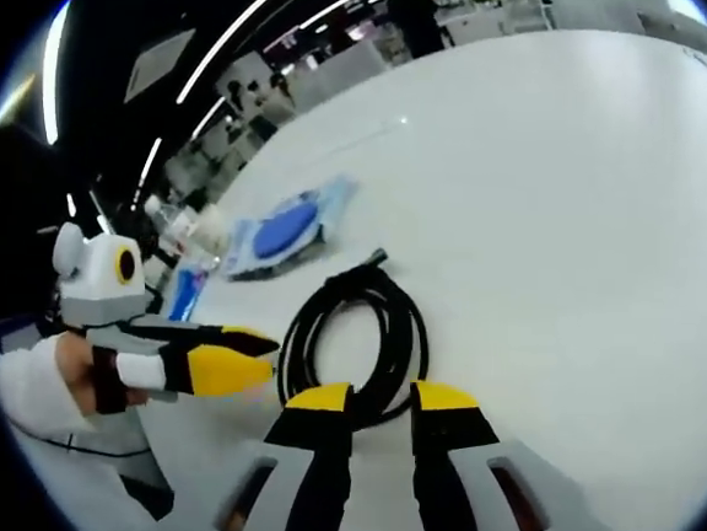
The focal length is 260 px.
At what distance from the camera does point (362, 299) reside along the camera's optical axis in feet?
0.590

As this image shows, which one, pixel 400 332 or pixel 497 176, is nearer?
pixel 400 332

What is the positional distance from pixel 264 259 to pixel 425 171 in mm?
208

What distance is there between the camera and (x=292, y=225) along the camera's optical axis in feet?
0.977

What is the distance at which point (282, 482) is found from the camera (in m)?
0.046

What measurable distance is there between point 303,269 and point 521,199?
0.660 feet

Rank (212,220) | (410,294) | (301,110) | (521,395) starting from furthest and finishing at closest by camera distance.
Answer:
(301,110), (212,220), (410,294), (521,395)

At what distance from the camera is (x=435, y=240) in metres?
0.181

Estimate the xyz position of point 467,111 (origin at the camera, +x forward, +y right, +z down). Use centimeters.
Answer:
(26.8, 14.2, -20.0)

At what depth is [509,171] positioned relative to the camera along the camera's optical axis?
0.174 metres

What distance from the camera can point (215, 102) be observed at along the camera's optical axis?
3.569m

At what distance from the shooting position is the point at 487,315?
128 millimetres

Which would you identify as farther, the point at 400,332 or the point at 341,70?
the point at 341,70

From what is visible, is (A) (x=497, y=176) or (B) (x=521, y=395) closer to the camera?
(B) (x=521, y=395)

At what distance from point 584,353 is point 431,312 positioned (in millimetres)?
94

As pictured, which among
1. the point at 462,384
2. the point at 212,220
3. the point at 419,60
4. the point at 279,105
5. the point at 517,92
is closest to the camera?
the point at 462,384

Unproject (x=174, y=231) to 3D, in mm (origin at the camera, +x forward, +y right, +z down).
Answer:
(364, -306, -57)

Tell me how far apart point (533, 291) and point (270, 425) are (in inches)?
7.91

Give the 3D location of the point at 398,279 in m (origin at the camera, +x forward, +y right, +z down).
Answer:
(0.179, 0.031, 0.010)

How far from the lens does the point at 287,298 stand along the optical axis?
241 millimetres

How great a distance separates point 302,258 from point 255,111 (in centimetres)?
341.3

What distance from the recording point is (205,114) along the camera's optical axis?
3.664 meters

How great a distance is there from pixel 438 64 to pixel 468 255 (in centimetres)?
61.5
